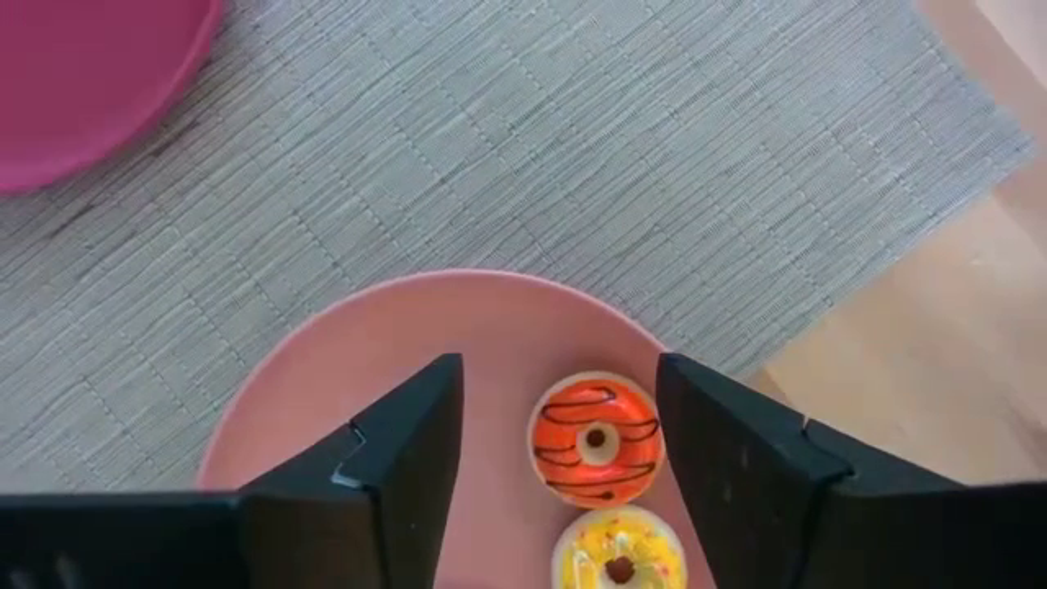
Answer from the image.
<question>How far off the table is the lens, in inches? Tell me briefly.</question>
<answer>The lens's height over the table is 8.4 inches.</answer>
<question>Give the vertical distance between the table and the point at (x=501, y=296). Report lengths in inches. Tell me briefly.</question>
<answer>Relative to the table, the height of the point at (x=501, y=296) is 1.0 inches.</answer>
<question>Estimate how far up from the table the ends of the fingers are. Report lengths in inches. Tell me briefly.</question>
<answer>The fingertips are 4.1 inches off the table.</answer>
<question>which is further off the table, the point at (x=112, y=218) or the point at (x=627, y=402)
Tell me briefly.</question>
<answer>Of the point at (x=112, y=218) and the point at (x=627, y=402), the point at (x=627, y=402) is higher.</answer>
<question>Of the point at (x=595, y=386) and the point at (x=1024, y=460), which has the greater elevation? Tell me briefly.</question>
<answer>Of the point at (x=595, y=386) and the point at (x=1024, y=460), the point at (x=595, y=386) is higher.</answer>
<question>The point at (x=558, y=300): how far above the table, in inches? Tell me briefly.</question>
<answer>Measured up from the table, the point at (x=558, y=300) is at 1.0 inches.</answer>
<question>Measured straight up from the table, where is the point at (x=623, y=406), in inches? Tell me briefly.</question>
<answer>The point at (x=623, y=406) is 0.9 inches above the table.</answer>
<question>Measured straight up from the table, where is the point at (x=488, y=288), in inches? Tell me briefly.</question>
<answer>The point at (x=488, y=288) is 1.0 inches above the table.</answer>
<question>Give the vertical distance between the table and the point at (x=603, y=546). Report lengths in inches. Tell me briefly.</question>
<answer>Relative to the table, the height of the point at (x=603, y=546) is 0.9 inches.</answer>
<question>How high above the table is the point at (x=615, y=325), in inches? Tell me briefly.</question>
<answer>Measured up from the table, the point at (x=615, y=325) is at 1.0 inches.</answer>
